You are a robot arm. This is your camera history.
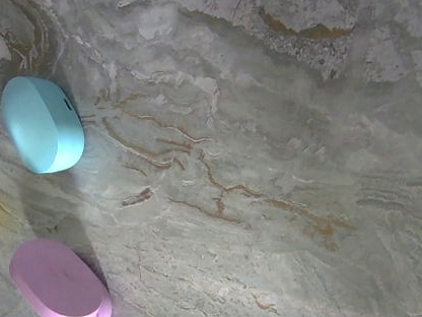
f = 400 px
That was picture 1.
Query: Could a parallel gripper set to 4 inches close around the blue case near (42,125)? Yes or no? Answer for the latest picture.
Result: yes
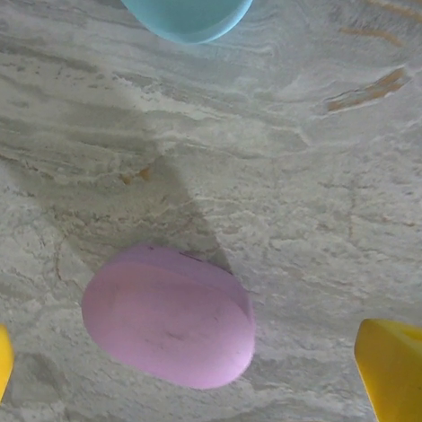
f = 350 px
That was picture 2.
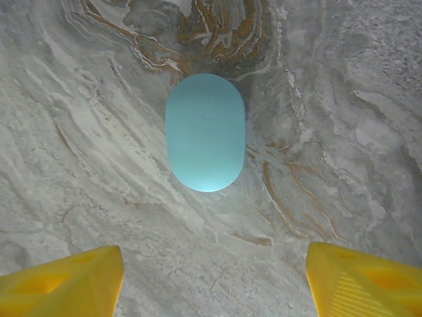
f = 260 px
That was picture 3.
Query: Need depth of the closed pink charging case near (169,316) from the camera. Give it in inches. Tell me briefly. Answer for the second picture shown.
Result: Roughly 4.4 inches.
